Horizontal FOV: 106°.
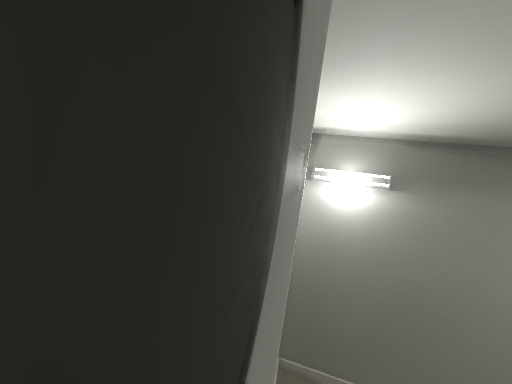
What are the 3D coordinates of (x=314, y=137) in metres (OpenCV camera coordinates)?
(0.656, -0.611, 2.158)

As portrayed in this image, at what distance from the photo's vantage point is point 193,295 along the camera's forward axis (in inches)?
13.57

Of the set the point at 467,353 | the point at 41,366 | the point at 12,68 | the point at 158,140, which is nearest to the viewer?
the point at 12,68

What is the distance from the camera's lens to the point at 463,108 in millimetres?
1352

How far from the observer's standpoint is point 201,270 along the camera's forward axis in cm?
36.1

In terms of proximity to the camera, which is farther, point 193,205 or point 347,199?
point 347,199

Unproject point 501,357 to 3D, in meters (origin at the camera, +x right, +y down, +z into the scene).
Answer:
(2.046, 1.379, 1.603)

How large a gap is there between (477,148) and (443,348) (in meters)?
1.841

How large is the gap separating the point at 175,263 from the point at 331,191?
2.002 m

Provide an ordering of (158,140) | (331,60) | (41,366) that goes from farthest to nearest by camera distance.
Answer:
(331,60) > (158,140) > (41,366)

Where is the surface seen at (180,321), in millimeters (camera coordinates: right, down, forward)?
(-123, 212, 314)

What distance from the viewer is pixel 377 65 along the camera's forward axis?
3.669 feet

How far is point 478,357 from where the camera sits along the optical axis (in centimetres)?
163.5

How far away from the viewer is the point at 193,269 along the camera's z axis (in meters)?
0.331

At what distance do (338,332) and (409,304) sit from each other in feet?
2.321

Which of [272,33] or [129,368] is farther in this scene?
[272,33]

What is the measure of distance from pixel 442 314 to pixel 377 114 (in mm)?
1866

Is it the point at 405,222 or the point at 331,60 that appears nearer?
the point at 331,60

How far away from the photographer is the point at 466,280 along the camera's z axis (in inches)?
67.43

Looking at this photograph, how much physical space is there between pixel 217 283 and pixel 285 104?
3.060ft

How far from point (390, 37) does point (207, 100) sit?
1.157 meters

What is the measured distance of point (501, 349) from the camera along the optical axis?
160.9 centimetres

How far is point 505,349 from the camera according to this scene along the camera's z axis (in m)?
1.603
